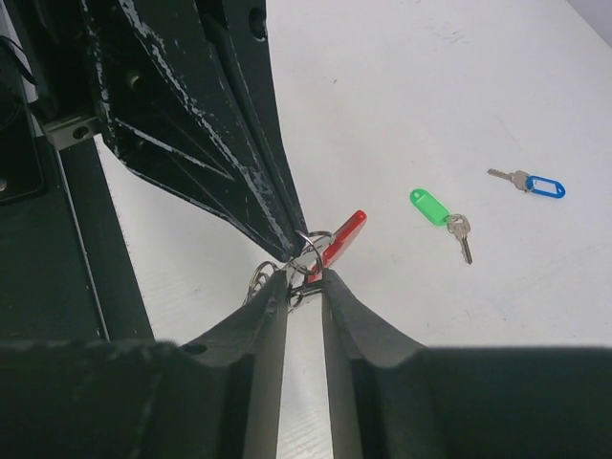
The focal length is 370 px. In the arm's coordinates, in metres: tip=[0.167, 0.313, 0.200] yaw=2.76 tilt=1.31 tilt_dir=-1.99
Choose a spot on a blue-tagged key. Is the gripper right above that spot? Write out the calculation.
Blue-tagged key: at (534, 184)
Where the gripper would land: (303, 279)
Offset right in the picture ≈ 0.283 m
Offset up in the picture ≈ 0.177 m
Picture right, in the arm's axes = (cos(yaw), sin(yaw)) = (cos(2.76), sin(2.76)) = (-0.928, 0.372)
Picture up, in the arm's axes = (-sin(yaw), cos(yaw)) = (-0.372, -0.928)
Move = offset right · picture right + offset up · picture up = 0.283 · (-0.928, 0.372) + 0.177 · (-0.372, -0.928) = (-0.328, -0.059) m
Target = tip + move = (0.167, 0.313) + (-0.328, -0.059) = (-0.161, 0.254) m
Distance to move = √((-0.328)² + (-0.059)²) = 0.333 m
Lined up (within 0.02 m)? 0.333 ≥ 0.02, so no
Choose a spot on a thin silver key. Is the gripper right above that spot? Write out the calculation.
Thin silver key: at (457, 225)
Where the gripper would land: (303, 279)
Offset right in the picture ≈ 0.183 m
Offset up in the picture ≈ 0.121 m
Picture right, in the arm's axes = (cos(yaw), sin(yaw)) = (cos(2.76), sin(2.76)) = (-0.928, 0.372)
Picture up, in the arm's axes = (-sin(yaw), cos(yaw)) = (-0.372, -0.928)
Move = offset right · picture right + offset up · picture up = 0.183 · (-0.928, 0.372) + 0.121 · (-0.372, -0.928) = (-0.215, -0.044) m
Target = tip + move = (0.167, 0.313) + (-0.215, -0.044) = (-0.048, 0.269) m
Distance to move = √((-0.215)² + (-0.044)²) = 0.219 m
Lined up (within 0.02 m)? 0.219 ≥ 0.02, so no
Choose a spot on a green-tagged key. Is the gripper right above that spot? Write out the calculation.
Green-tagged key: at (424, 201)
Where the gripper would land: (303, 279)
Offset right in the picture ≈ 0.149 m
Offset up in the picture ≈ 0.146 m
Picture right, in the arm's axes = (cos(yaw), sin(yaw)) = (cos(2.76), sin(2.76)) = (-0.928, 0.372)
Picture up, in the arm's axes = (-sin(yaw), cos(yaw)) = (-0.372, -0.928)
Move = offset right · picture right + offset up · picture up = 0.149 · (-0.928, 0.372) + 0.146 · (-0.372, -0.928) = (-0.193, -0.080) m
Target = tip + move = (0.167, 0.313) + (-0.193, -0.080) = (-0.026, 0.233) m
Distance to move = √((-0.193)² + (-0.080)²) = 0.209 m
Lined up (within 0.02 m)? 0.209 ≥ 0.02, so no
